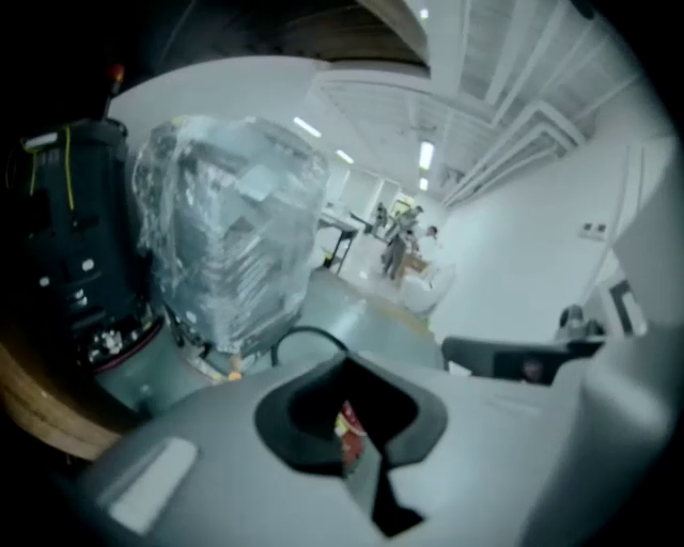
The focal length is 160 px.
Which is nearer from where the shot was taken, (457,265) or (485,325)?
(485,325)

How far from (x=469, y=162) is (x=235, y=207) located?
3698 mm

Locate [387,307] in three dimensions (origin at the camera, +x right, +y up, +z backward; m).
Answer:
(0.562, -0.430, -2.004)

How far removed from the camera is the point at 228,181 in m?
0.29

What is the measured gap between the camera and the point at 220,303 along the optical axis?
43.1 centimetres

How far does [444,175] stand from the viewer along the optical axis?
3272 mm

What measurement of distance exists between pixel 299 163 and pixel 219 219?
0.29 m

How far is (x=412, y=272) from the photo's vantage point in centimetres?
302.2

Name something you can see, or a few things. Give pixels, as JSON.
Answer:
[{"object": "red vacuum", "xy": [347, 424]}]

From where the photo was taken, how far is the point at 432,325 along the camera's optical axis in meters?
2.06

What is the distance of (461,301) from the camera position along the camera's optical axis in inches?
64.83

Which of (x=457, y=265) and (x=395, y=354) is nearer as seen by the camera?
(x=395, y=354)

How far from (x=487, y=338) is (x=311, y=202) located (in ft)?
4.82

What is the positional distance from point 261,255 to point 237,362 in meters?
0.55

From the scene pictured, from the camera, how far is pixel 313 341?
3.477ft

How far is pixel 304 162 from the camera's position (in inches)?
17.66

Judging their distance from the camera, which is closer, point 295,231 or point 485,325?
point 295,231

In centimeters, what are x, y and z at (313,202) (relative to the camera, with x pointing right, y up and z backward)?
(-12.4, 29.6, -62.8)
